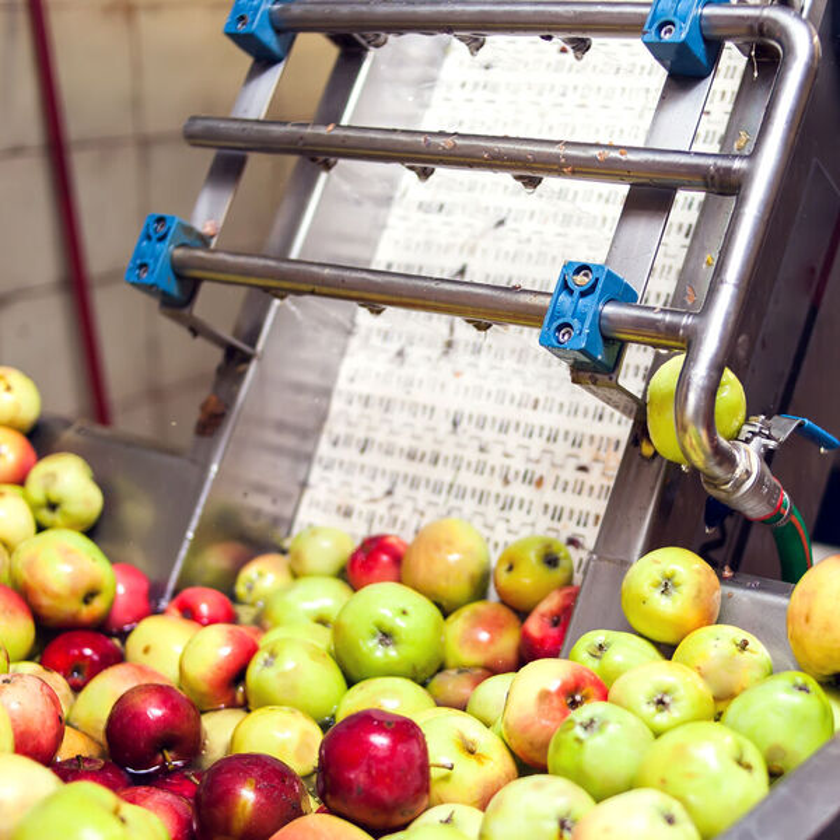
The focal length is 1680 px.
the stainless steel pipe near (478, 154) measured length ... 42.6 cm
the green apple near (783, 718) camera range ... 106.3 cm
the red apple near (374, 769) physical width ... 7.3 cm
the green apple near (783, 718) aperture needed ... 7.0 cm
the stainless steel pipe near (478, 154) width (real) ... 2.3 cm
